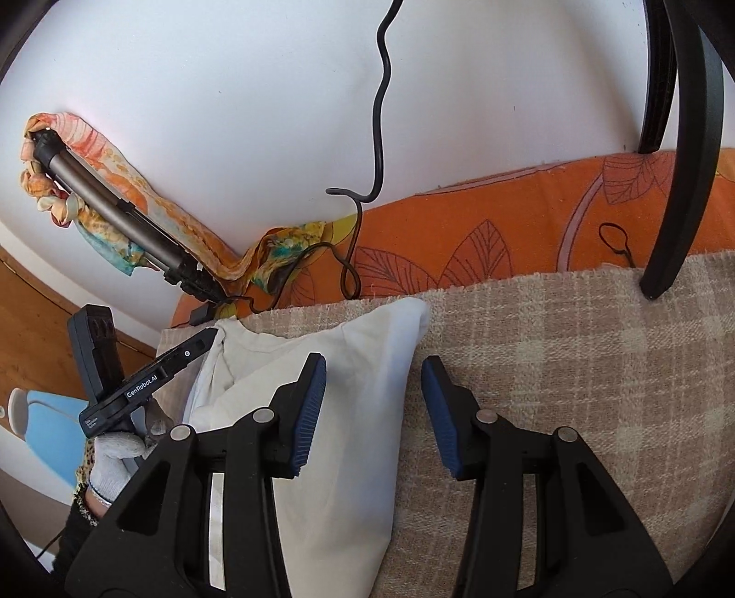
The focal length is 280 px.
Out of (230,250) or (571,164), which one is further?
(230,250)

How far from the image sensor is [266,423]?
0.239 ft

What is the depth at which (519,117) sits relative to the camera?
116 mm

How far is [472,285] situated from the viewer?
0.126 m

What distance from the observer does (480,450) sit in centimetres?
6.4

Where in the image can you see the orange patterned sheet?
[505, 239]

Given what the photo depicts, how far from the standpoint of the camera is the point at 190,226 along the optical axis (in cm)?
24.3

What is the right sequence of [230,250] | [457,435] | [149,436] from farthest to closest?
[230,250] > [149,436] > [457,435]

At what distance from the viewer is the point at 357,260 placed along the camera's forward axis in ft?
0.624

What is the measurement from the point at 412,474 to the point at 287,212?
214 millimetres

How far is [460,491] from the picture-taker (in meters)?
0.084

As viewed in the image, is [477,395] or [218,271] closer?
[477,395]

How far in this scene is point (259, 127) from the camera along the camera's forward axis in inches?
5.99

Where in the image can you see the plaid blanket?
(573,349)

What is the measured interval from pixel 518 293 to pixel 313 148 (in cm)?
14.8

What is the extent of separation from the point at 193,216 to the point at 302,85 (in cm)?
19.6

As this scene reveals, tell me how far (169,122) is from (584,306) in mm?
274

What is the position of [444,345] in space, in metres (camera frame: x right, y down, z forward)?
(0.033, 0.024, 0.121)

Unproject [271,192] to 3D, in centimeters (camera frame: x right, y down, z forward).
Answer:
(-7.9, -7.9, 20.9)
